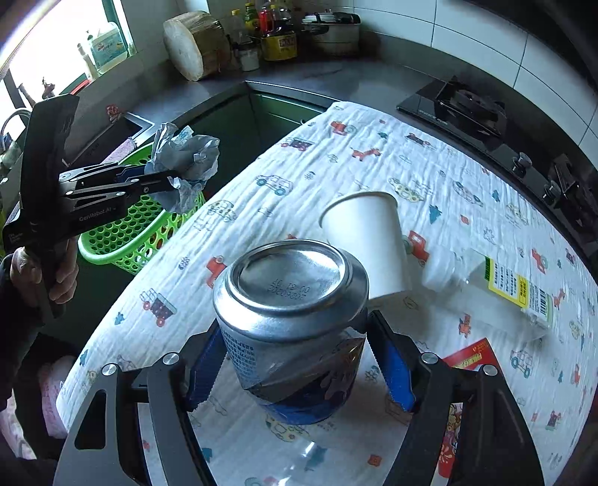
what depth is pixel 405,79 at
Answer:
Roughly 49.4 cm.
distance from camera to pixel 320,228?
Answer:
Roughly 24.2 cm.
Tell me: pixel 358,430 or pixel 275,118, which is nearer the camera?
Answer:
Pixel 358,430.
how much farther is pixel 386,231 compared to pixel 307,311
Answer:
Roughly 8.2 cm.
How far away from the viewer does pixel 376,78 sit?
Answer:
Roughly 48.9 cm.
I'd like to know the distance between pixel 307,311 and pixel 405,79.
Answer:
Roughly 76.2 cm.
